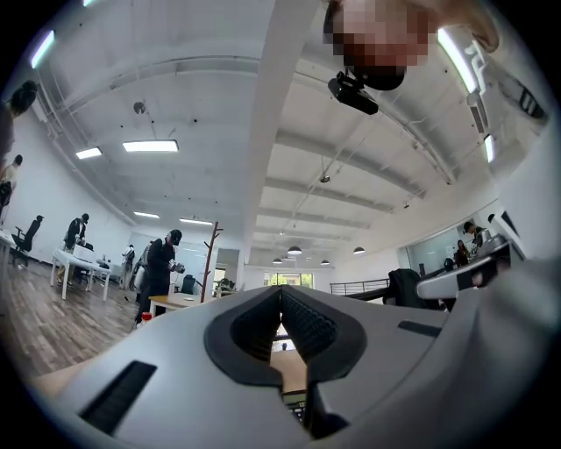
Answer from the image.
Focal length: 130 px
**Question:** I need to know which of the spot at pixel <173, 225> and the spot at pixel <364, 267> is farther from the camera.
**Answer:** spot at pixel <364, 267>

**Question:** checking depth order, the spot at pixel <308, 238> or the spot at pixel <355, 175> nearer the camera?
**Answer:** spot at pixel <355, 175>

**Question:** The spot at pixel <388, 181> or the spot at pixel <279, 197>: which one is nearer the camera?
**Answer:** spot at pixel <388, 181>

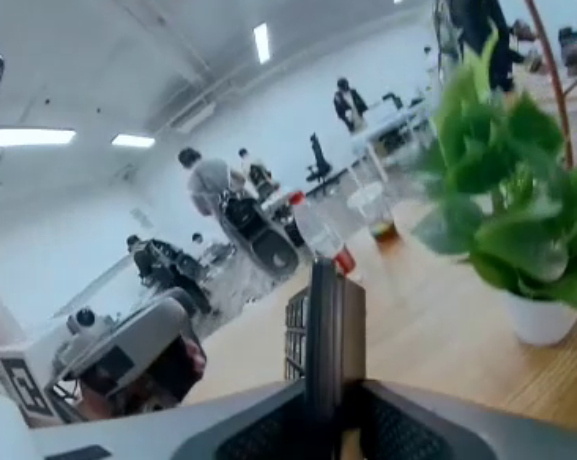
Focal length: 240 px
**Question:** I need to know which of the spot at pixel <150, 255> and the spot at pixel <282, 81> is farther from the camera.
**Answer:** spot at pixel <282, 81>

**Question:** checking depth order, the spot at pixel <407, 215> or the spot at pixel <204, 125> nearer the camera?
**Answer:** spot at pixel <407, 215>

**Question:** The spot at pixel <344, 161> or the spot at pixel <194, 274>: which one is nearer the camera?
**Answer:** spot at pixel <194, 274>

